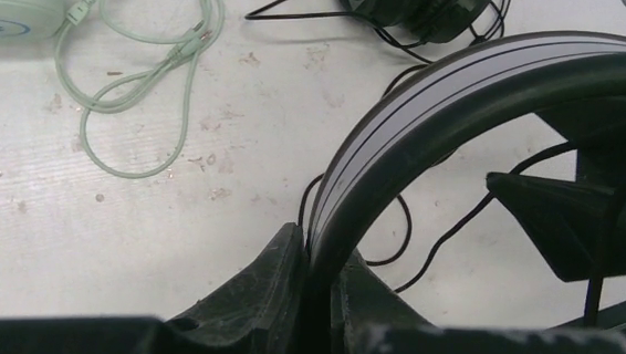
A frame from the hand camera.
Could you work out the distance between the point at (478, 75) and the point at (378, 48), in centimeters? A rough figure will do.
44
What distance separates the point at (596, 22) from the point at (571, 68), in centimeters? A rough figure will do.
67
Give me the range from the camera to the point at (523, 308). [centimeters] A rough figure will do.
55
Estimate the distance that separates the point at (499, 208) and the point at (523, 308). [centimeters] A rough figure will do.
12
